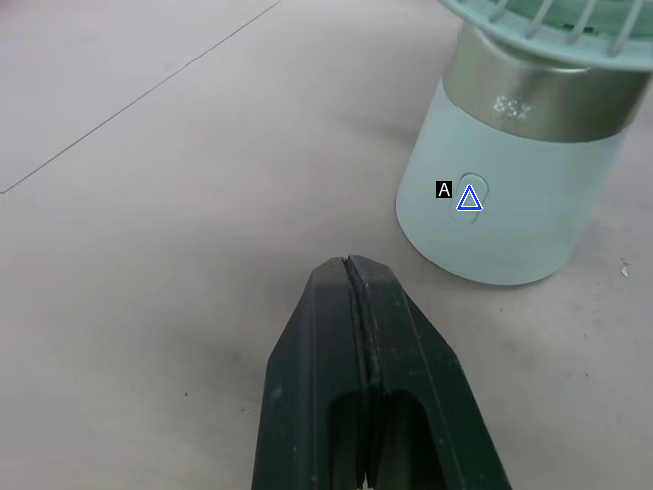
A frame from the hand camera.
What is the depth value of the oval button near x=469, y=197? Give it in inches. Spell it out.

Five inches.

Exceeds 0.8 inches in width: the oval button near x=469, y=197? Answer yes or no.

No.

